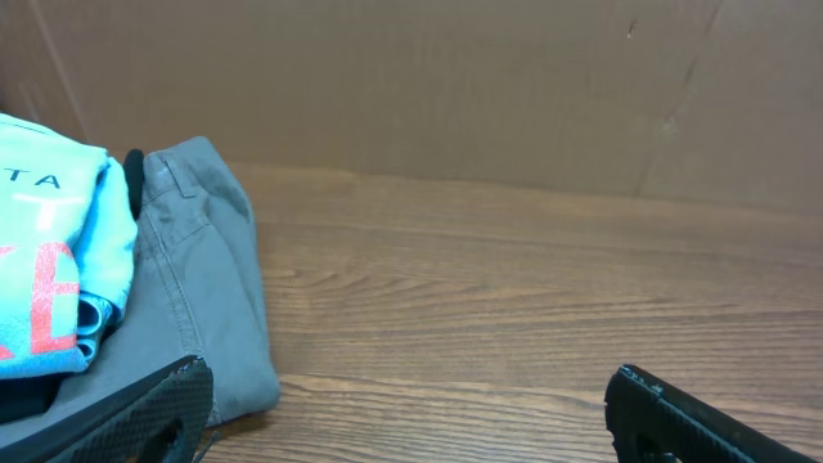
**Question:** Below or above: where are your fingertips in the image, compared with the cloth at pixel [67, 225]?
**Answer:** Below.

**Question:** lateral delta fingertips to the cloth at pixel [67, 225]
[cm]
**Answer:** Left by 18.4 cm.

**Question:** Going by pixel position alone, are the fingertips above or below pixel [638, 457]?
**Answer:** Above.

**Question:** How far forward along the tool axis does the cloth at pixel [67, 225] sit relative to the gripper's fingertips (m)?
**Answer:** 0.128 m.

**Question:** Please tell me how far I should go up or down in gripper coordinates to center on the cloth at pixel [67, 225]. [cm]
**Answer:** Down by 2.1 cm.

